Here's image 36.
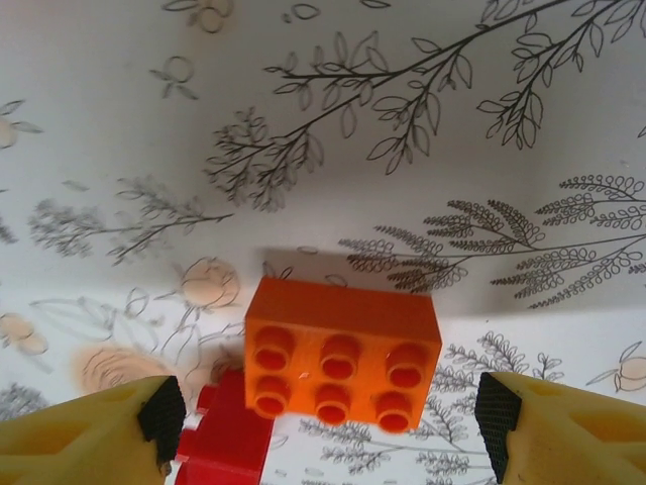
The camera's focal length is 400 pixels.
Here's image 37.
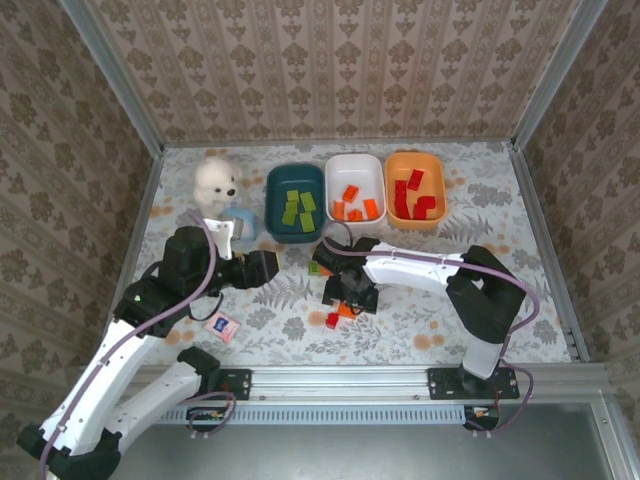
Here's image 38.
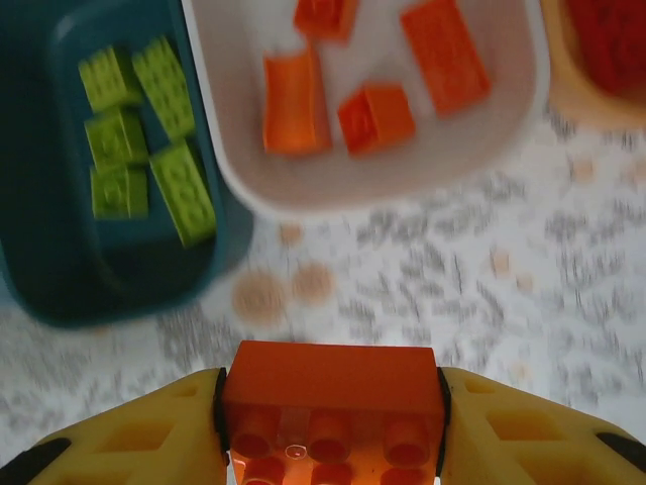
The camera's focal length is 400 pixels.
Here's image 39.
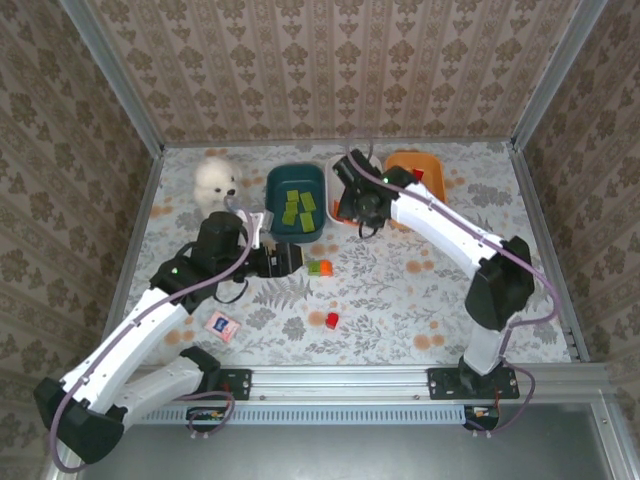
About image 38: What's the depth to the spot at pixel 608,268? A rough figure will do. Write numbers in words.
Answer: Two hundred twenty-three millimetres.
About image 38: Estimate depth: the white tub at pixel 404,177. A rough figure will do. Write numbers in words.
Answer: Two hundred forty-two millimetres.
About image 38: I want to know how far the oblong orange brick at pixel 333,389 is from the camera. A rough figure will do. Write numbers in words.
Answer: Eighty-three millimetres.
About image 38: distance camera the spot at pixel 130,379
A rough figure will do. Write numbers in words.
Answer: Three hundred ten millimetres.
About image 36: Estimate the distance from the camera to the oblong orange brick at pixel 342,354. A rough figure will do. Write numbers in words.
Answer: Ninety-one millimetres.
